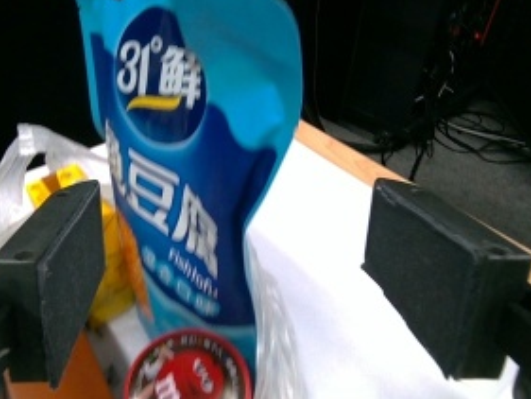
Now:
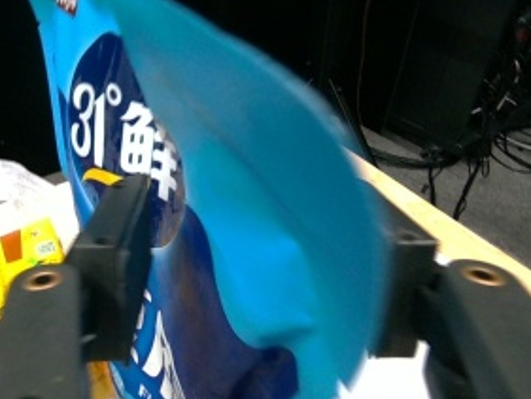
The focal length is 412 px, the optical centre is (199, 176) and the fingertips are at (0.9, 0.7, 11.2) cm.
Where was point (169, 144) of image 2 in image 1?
[195, 67]
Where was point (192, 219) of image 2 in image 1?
[211, 109]
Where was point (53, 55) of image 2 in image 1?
[93, 30]
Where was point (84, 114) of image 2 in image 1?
[130, 62]
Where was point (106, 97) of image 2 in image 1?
[151, 46]
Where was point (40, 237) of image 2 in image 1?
[73, 177]
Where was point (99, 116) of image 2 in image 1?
[144, 60]
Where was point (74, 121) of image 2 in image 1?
[121, 69]
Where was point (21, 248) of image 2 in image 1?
[60, 185]
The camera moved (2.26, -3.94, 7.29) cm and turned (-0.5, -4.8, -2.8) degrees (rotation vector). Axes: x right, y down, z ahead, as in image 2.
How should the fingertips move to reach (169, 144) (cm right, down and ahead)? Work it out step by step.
Same point in image 1: (195, 67)
Lens distortion: small
With the camera's turn undone = (195, 67) rotated by (0.5, 4.8, 2.8) degrees = (235, 64)
Parallax in y = 64 - 144 = -80 px
Pixels from centre = 64 - 176 = -112 px
Depth = (focal length * move down - pixels from centre * move ahead) / parallax = (412 * (-3.94) - (-112) * 7.29) / (-80) = (-1623.28 - (-816.48)) / (-80) = -806.8 / (-80) = 10.1 cm
Right of the camera = (x - centre x) * depth / focal length = (169 - 199) * 10.1 / 412 = -0.7 cm
Down from the camera = (y - centre y) * depth / focal length = (144 - 176) * 10.1 / 412 = -0.8 cm
Offset = (right, down, depth) - fingertips = (-0.7, -0.8, 10.1) - (0.9, 0.7, 11.2) = (-1.6, -1.5, -1.1) cm
If I closed now, would that point be between the fingertips? maybe
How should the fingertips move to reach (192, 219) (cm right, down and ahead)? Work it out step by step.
Same point in image 1: (211, 109)
Lens distortion: small
With the camera's turn undone = (211, 109) rotated by (0.5, 4.8, 2.8) degrees = (249, 106)
Parallax in y = 106 - 219 = -113 px
Pixels from centre = 106 - 176 = -70 px
Depth = (focal length * move down - pixels from centre * move ahead) / parallax = (412 * (-3.94) - (-70) * 7.29) / (-113) = (-1623.28 - (-510.3)) / (-113) = -1112.98 / (-113) = 9.8 cm
Right of the camera = (x - centre x) * depth / focal length = (192 - 199) * 9.8 / 412 = -0.2 cm
Down from the camera = (y - centre y) * depth / focal length = (219 - 176) * 9.8 / 412 = 1.0 cm
Offset = (right, down, depth) - fingertips = (-0.2, 1.0, 9.8) - (0.9, 0.7, 11.2) = (-1.1, 0.3, -1.4) cm
If I closed now, would that point be between the fingertips? yes
